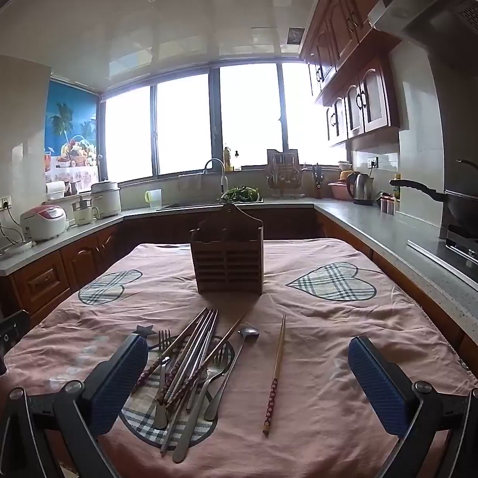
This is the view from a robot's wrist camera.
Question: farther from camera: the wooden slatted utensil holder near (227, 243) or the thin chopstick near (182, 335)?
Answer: the wooden slatted utensil holder

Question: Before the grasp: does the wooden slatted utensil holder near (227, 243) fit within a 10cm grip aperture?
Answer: no

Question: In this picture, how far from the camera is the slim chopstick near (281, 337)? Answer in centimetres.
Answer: roughly 35.1cm

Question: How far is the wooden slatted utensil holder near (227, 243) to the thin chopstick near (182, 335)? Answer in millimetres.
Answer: roughly 202mm

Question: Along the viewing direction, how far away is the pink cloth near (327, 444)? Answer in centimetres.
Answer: roughly 17.5cm

